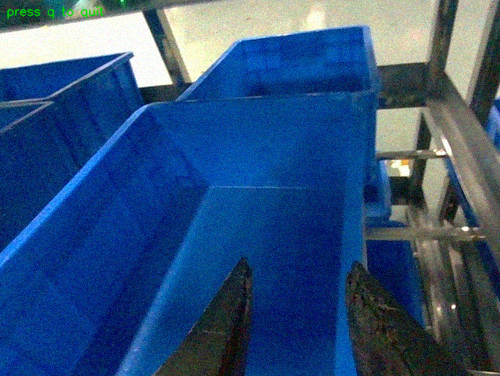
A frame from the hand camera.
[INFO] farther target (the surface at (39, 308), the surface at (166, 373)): the surface at (39, 308)
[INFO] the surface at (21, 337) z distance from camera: 343 millimeters
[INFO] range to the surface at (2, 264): 329 millimeters
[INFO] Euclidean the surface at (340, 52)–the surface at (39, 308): 798 millimeters
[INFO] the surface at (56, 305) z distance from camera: 381 millimeters
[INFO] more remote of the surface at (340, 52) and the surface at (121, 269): the surface at (340, 52)
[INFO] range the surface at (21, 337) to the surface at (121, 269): 149 millimeters
